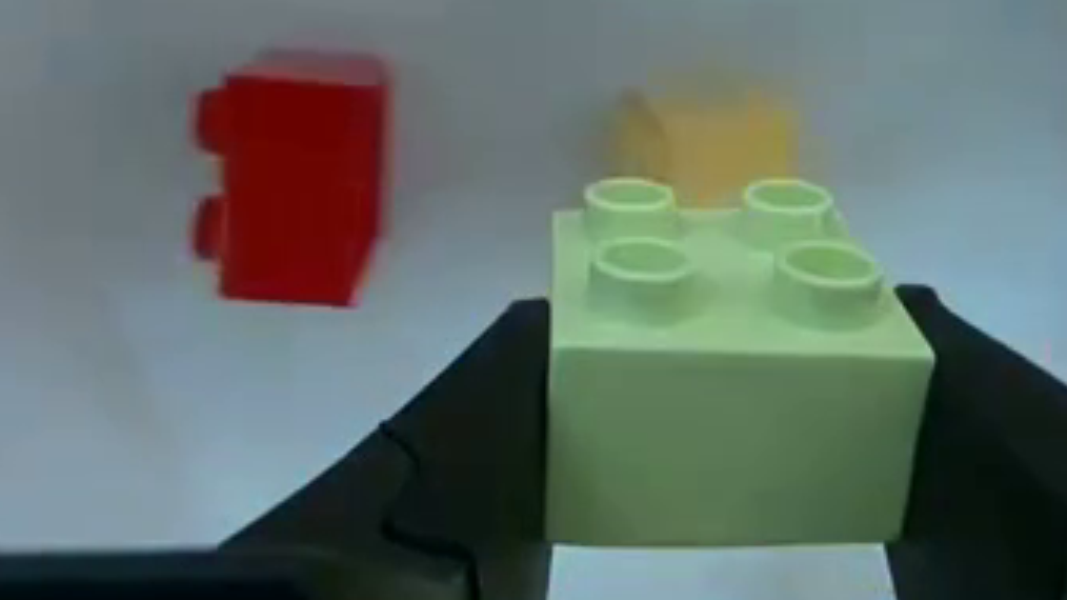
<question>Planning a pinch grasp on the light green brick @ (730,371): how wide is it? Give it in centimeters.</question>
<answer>3.2 centimeters</answer>
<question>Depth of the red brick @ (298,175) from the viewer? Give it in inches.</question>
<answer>5.8 inches</answer>
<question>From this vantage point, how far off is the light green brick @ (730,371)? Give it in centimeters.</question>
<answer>8.3 centimeters</answer>
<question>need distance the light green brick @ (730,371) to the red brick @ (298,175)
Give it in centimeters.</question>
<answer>8.6 centimeters</answer>
